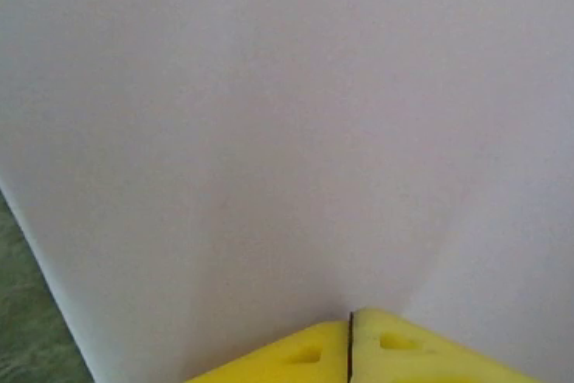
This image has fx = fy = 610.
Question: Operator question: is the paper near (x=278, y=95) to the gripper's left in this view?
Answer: Yes

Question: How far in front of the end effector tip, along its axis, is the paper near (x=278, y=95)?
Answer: About 10 mm along the axis.

